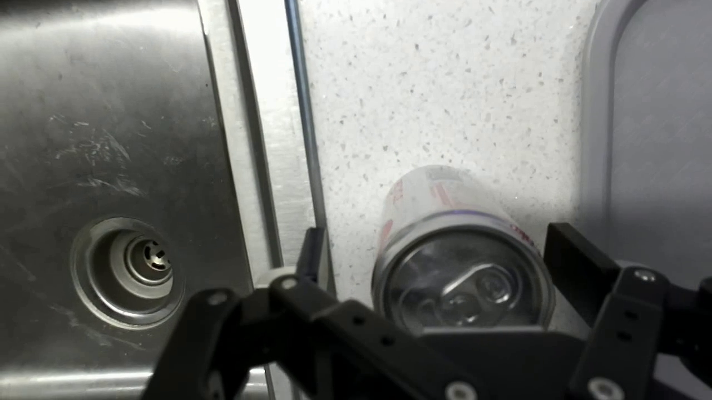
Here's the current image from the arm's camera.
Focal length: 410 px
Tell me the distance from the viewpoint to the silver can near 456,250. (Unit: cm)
12.7 centimetres
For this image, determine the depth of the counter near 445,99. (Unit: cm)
21.6 centimetres
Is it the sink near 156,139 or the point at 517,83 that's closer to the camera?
the point at 517,83
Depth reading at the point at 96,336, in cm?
39.2 centimetres
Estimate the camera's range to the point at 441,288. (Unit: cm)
13.0 centimetres
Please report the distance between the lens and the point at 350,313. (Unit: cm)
9.5 centimetres
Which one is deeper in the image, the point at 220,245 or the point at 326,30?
the point at 220,245
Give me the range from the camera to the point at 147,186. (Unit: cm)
35.8 centimetres
